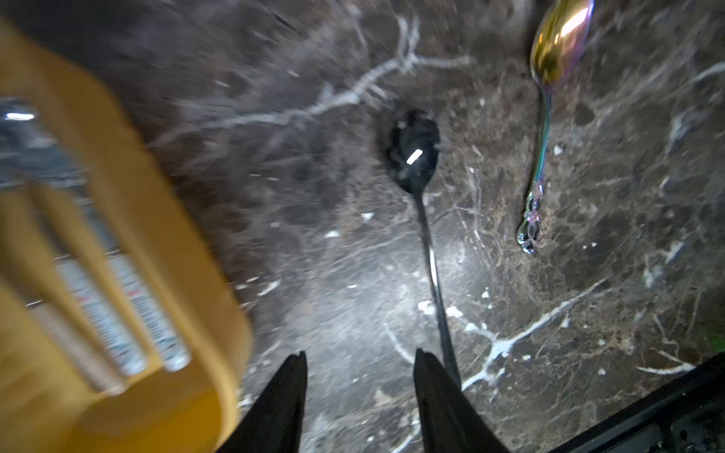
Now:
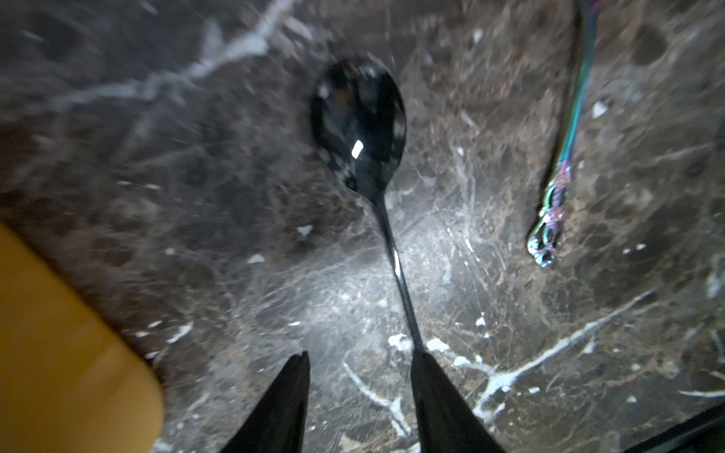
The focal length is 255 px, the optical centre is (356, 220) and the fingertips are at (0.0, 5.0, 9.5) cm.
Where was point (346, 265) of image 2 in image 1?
[392, 243]
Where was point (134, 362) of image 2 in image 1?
[235, 310]
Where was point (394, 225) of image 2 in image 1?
[427, 217]
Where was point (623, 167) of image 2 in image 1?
[576, 188]
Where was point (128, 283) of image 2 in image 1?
[240, 246]
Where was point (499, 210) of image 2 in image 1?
[497, 211]
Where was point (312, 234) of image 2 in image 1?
[372, 219]
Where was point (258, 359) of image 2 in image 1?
[322, 315]
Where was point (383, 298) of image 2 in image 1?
[416, 270]
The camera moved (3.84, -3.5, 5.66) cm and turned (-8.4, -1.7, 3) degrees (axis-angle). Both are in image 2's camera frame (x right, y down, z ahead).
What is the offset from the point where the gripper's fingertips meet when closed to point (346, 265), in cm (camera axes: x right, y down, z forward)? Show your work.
Same point in image 1: (392, 243)
Lens distortion: small
Corrected for the turn = (392, 243) rotated by (8.4, 1.7, -3) degrees = (400, 203)
Parallax in y = 203 - 265 = -62 px
Pixels from centre = 203 - 220 = -17 px
Depth = (focal length × move down - pixels from centre × move ahead) / parallax = (255 × (-3.5) - (-17) × 5.66) / (-62) = (-892.5 - (-96.22)) / (-62) = -796.28 / (-62) = 12.8 cm
Right of the camera ≈ -0.5 cm
Down from the camera ≈ 2.1 cm
Offset = (right, down, depth) - fingertips = (-0.5, 2.1, 12.8) - (0.0, 5.0, 9.5) = (-0.5, -2.9, 3.3) cm
Is that point where the fingertips would close? no
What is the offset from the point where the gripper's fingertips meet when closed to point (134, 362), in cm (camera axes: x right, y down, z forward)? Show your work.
Same point in image 1: (235, 310)
Lens distortion: small
Corrected for the turn = (235, 310) rotated by (8.4, 1.7, -3) degrees = (252, 274)
Parallax in x = 252 - 134 = 118 px
Pixels from centre = 252 - 356 = -104 px
Depth = (focal length × move right - pixels from centre × move ahead) / parallax = (255 × 3.84 - (-104) × 5.66) / 118 = (979.2 - (-588.64)) / 118 = 1567.84 / 118 = 13.3 cm
Right of the camera ≈ -11.6 cm
Down from the camera ≈ 7.0 cm
Offset = (right, down, depth) - fingertips = (-11.6, 7.0, 13.3) - (0.0, 5.0, 9.5) = (-11.6, 2.0, 3.8) cm
Is that point where the fingertips would close? no
